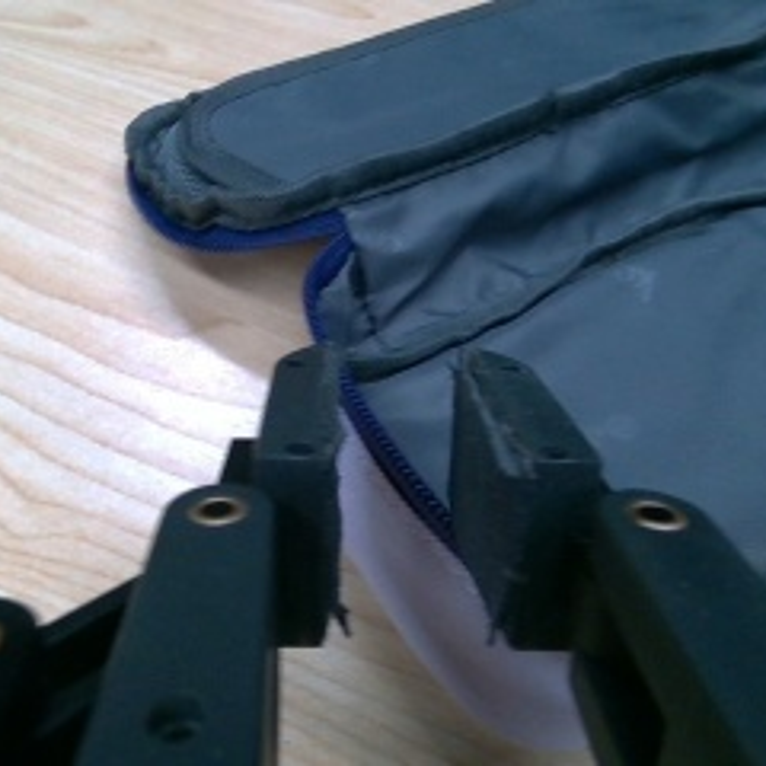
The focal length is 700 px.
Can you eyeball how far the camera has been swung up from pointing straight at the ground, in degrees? about 33 degrees
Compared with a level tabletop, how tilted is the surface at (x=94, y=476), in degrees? about 0 degrees
